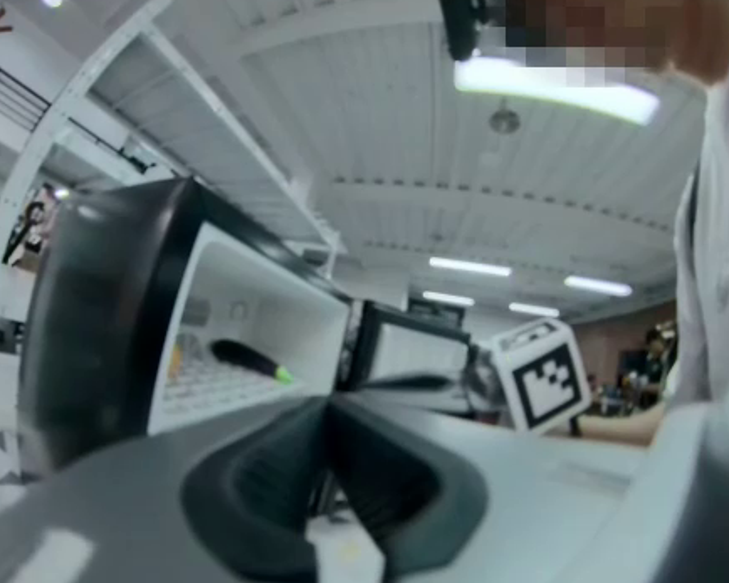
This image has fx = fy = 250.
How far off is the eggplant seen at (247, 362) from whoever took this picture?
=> 400 millimeters
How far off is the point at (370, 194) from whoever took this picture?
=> 2888 millimeters
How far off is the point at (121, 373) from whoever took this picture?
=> 103 millimeters
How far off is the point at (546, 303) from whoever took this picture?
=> 5686 millimeters
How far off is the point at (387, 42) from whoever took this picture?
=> 1162 millimeters
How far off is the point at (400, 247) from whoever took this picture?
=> 4610 millimeters
